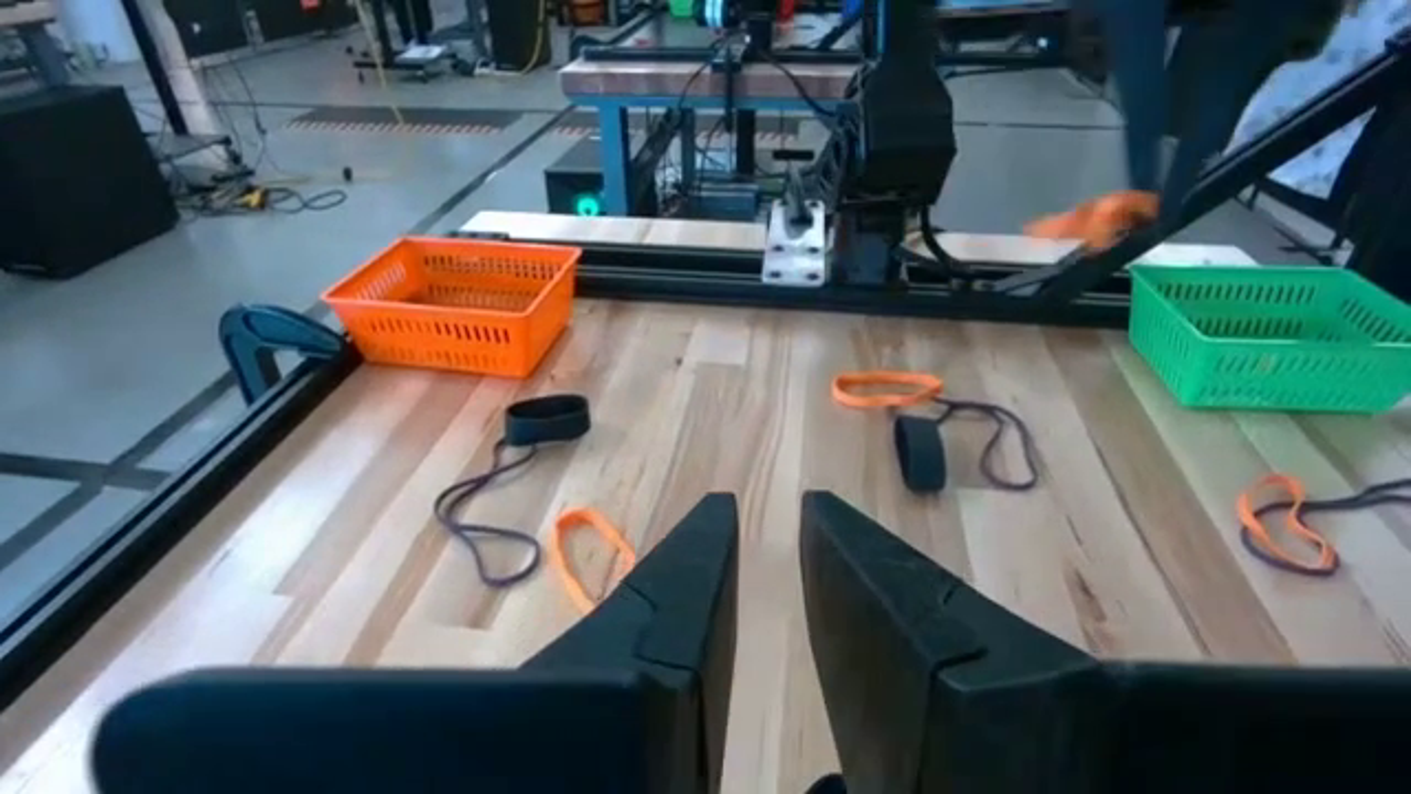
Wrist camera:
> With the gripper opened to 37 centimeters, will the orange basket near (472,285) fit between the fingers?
yes
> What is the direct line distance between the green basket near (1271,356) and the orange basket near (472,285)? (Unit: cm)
roughly 55.5 centimeters
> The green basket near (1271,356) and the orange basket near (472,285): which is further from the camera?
The orange basket, I'd say.
